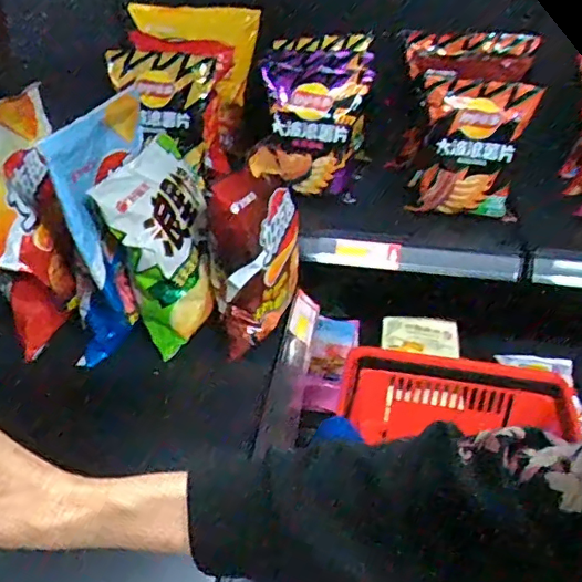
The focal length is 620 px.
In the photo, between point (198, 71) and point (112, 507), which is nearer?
point (112, 507)

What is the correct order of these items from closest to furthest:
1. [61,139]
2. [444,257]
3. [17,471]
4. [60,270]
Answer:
[17,471], [61,139], [60,270], [444,257]

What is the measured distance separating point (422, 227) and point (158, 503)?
2.317 ft

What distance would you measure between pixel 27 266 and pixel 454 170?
0.598 meters

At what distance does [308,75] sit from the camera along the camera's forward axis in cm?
92.0

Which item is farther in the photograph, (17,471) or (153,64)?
(153,64)

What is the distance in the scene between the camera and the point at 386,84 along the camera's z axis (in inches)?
38.09

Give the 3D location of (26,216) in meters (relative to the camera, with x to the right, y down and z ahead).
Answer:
(-0.286, -0.081, 0.671)

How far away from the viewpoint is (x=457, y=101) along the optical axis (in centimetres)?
89.9

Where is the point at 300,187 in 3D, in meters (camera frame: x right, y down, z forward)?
(0.015, -0.160, 0.960)

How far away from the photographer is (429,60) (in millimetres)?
1052

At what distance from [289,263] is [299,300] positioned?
0.406ft

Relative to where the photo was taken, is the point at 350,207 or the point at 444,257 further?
the point at 350,207

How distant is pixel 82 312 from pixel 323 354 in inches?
18.40

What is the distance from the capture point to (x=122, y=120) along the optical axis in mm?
669

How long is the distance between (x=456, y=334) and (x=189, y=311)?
593mm

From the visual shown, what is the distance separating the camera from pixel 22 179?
0.704 metres

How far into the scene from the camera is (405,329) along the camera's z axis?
1.115m

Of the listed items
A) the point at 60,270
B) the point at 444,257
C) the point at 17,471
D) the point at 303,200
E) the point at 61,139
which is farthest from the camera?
the point at 303,200

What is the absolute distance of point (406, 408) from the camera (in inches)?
37.25

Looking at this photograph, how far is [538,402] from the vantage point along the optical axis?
92.2cm

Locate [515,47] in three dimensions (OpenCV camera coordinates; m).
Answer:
(0.371, -0.404, 1.029)

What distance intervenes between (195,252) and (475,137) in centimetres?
46.9
